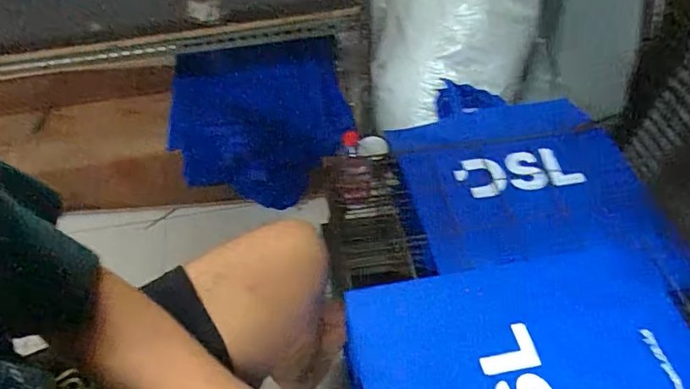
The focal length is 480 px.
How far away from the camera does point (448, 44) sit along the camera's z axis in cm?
121.4

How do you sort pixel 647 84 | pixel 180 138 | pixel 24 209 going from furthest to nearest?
pixel 180 138, pixel 647 84, pixel 24 209

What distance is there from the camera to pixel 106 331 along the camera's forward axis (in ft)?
1.401

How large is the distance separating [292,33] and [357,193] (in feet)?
1.374

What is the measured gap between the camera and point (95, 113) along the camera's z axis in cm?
144.1

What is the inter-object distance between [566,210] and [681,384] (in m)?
0.325

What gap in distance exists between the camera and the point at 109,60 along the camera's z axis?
3.889 ft

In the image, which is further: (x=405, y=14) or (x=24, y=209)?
(x=405, y=14)

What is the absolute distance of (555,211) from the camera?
2.920 feet

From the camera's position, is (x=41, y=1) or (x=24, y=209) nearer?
(x=24, y=209)

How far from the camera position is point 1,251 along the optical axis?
16.65 inches

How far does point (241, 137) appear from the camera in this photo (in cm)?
125.2

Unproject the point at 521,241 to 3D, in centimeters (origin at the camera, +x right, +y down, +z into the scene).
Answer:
(31.5, 8.4, 85.8)

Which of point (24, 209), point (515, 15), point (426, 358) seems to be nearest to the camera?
point (24, 209)

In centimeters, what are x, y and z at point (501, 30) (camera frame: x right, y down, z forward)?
(38.6, -40.5, 118.6)

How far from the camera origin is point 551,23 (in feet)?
3.983

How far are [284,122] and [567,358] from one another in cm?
80.6

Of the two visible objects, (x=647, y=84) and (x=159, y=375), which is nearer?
(x=159, y=375)

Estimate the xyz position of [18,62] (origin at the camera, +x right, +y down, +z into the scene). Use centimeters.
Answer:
(-80.8, -32.7, 118.5)

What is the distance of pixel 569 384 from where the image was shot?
69.2 cm

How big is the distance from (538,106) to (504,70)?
13.9 cm

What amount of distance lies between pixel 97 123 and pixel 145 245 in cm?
39.4

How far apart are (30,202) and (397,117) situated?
1.068 meters
